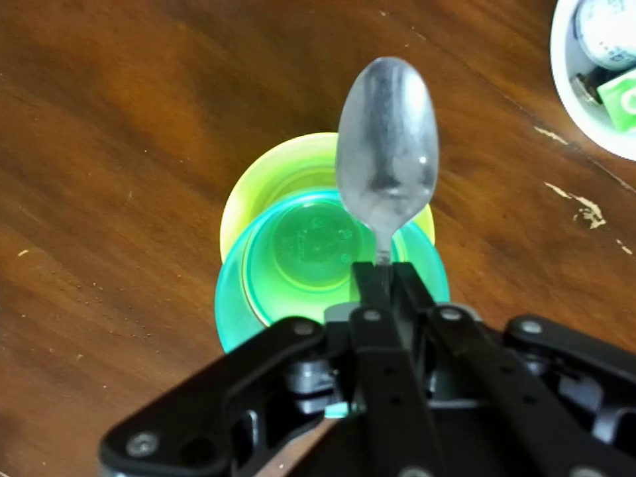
### Depth of the spoon at (x=388, y=142) from the viewer? [centimetres] Roughly is fine. Number only.
16

### What's the 3D distance pixel (x=632, y=281) to the spoon at (x=388, y=142)? [centimetres] Roughly is fine. Number only.
26

### Where along the depth axis is pixel (x=56, y=191), counting from the camera? [centimetres] Roughly is fine. Number only.
30

